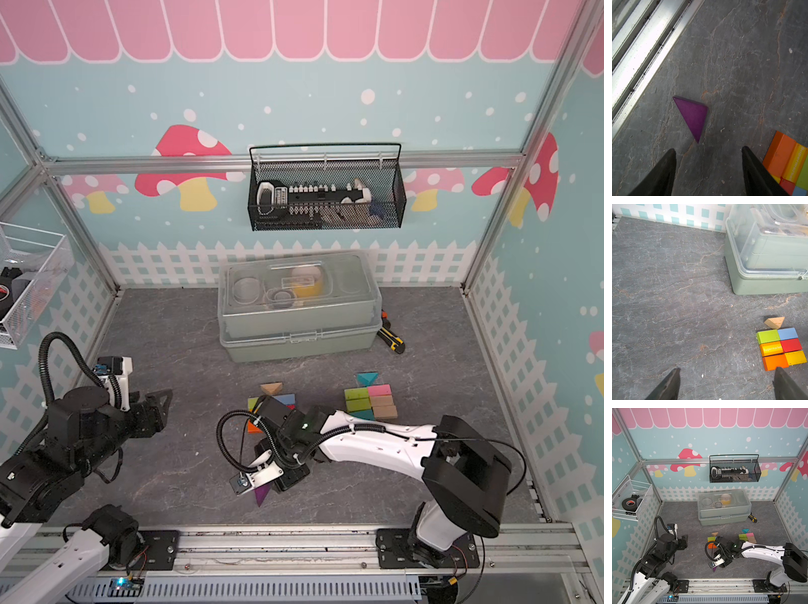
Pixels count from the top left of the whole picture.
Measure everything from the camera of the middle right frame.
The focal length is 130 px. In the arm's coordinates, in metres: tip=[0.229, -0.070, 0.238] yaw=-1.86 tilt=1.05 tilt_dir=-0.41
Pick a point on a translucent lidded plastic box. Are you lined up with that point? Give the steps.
Translucent lidded plastic box: at (801, 250)
Spot straight below the gripper: (705, 387)
Gap right in the image ≈ 0.196 m
Gap up in the image ≈ 0.257 m
Image right, in the arm's axes = (cos(yaw), sin(yaw)) = (cos(-1.86), sin(-1.86)) = (-0.285, -0.958)
Image up, in the arm's axes = (-sin(yaw), cos(yaw)) = (0.958, -0.285)
Move = gap right · image right + gap up · image up = 0.196 · (-0.285, -0.958) + 0.257 · (0.958, -0.285) = (0.190, -0.261) m
New position = tip + move = (0.229, -0.070) + (0.190, -0.261) = (0.419, -0.331) m
Length of the move = √(0.190² + (-0.261)²) = 0.323 m
Lined up (within 0.02 m)? 0.323 ≥ 0.02, so no
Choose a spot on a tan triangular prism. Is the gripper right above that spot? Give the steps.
Tan triangular prism: at (774, 322)
Spot straight below the gripper: (705, 387)
Gap right in the image ≈ 0.180 m
Gap up in the image ≈ 0.146 m
Image right, in the arm's axes = (cos(yaw), sin(yaw)) = (cos(-1.86), sin(-1.86)) = (-0.285, -0.958)
Image up, in the arm's axes = (-sin(yaw), cos(yaw)) = (0.958, -0.285)
Move = gap right · image right + gap up · image up = 0.180 · (-0.285, -0.958) + 0.146 · (0.958, -0.285) = (0.089, -0.214) m
New position = tip + move = (0.229, -0.070) + (0.089, -0.214) = (0.318, -0.284) m
Length of the move = √(0.089² + (-0.214)²) = 0.232 m
Lined up (within 0.02 m)? 0.232 ≥ 0.02, so no
